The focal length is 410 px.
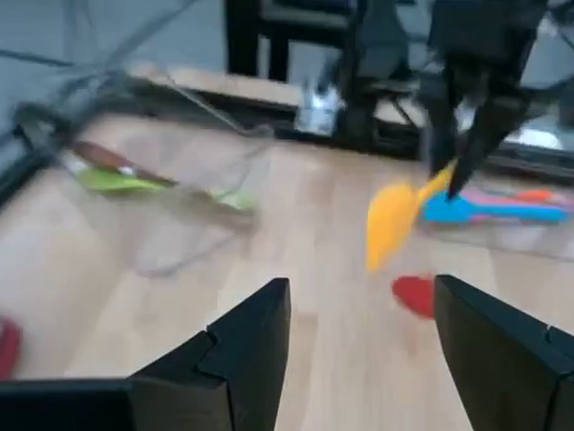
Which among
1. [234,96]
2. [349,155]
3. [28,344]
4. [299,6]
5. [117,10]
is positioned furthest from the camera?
[117,10]

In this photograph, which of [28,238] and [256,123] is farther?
[256,123]

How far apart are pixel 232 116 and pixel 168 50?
2.201 m

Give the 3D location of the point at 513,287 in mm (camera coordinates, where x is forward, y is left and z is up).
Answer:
(406, -237, -75)

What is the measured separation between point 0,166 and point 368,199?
409 millimetres

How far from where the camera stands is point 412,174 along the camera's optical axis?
1.754 feet

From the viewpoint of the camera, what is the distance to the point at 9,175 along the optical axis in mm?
457

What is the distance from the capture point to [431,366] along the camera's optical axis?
13.33 inches

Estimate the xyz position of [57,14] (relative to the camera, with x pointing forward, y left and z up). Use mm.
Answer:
(2884, 1548, 1361)

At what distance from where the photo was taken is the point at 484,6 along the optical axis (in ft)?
0.748

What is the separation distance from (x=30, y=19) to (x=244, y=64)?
262.4 centimetres

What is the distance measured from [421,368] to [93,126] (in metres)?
0.492

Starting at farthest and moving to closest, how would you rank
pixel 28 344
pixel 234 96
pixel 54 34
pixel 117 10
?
pixel 117 10 > pixel 54 34 > pixel 234 96 > pixel 28 344

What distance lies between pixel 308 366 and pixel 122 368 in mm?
146

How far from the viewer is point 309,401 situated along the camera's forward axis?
0.314m

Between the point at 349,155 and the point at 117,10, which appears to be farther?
the point at 117,10

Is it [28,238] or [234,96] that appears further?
[234,96]

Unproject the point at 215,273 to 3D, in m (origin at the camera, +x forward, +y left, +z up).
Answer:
(0.398, 0.068, -0.056)

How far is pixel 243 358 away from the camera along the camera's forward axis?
6.6 cm

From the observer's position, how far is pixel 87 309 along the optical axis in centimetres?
36.1

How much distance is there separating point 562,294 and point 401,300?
7.06 inches

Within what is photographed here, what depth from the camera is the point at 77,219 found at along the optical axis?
0.437m

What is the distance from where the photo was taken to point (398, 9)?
0.477 m
